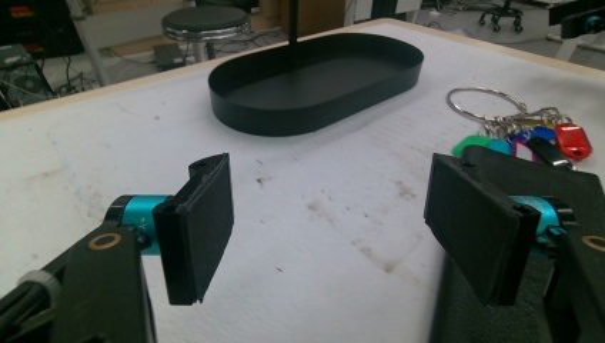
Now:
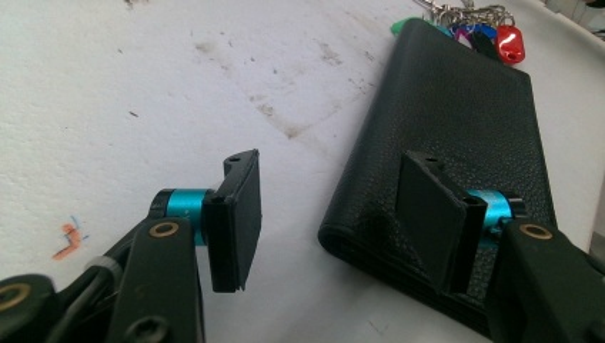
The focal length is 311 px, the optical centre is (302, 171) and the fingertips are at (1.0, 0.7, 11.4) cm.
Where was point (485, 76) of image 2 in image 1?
[550, 187]
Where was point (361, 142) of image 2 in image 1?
[445, 265]
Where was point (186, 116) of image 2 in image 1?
[312, 266]
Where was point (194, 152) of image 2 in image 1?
[322, 294]
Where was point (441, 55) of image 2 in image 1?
[502, 174]
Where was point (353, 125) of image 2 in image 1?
[436, 252]
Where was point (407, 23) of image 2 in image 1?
[464, 150]
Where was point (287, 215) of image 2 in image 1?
[396, 340]
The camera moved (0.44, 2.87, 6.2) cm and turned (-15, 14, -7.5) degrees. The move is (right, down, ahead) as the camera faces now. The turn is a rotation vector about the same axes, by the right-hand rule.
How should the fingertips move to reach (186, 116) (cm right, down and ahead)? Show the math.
Same point in image 1: (312, 266)
Lens distortion: small
With the camera's turn undone = (312, 266) rotated by (15, -14, 7.5) degrees = (229, 178)
Disparity in y = 178 - 116 = 62 px
Pixels from centre = 178 - 171 = 7 px
Depth = (focal length * move down - pixels from centre * move ahead) / disparity = (311 * 2.87 - 7 * 6.2) / 62 = (892.57 - 43.4) / 62 = 849.17 / 62 = 13.7 cm
Right of the camera = (x - centre x) * depth / focal length = (186 - 302) * 13.7 / 311 = -5.1 cm
Down from the camera = (y - centre y) * depth / focal length = (116 - 171) * 13.7 / 311 = -2.4 cm
Offset = (right, down, depth) - fingertips = (-5.1, -2.4, 13.7) - (1.0, 0.7, 11.4) = (-6.1, -3.1, 2.3) cm
Would closing now pinch that exact spot? no
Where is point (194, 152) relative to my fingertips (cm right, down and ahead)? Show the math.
Same point in image 1: (322, 294)
Lens distortion: small
With the camera's turn undone = (322, 294) rotated by (15, -14, 7.5) degrees = (236, 205)
Disparity in y = 205 - 152 = 53 px
Pixels from centre = 205 - 171 = 34 px
Depth = (focal length * move down - pixels from centre * move ahead) / disparity = (311 * 2.87 - 34 * 6.2) / 53 = (892.57 - 210.8) / 53 = 681.77 / 53 = 12.9 cm
Right of the camera = (x - centre x) * depth / focal length = (194 - 302) * 12.9 / 311 = -4.5 cm
Down from the camera = (y - centre y) * depth / focal length = (152 - 171) * 12.9 / 311 = -0.8 cm
Offset = (right, down, depth) - fingertips = (-4.5, -0.8, 12.9) - (1.0, 0.7, 11.4) = (-5.5, -1.5, 1.5) cm
Would closing now pinch that exact spot? no
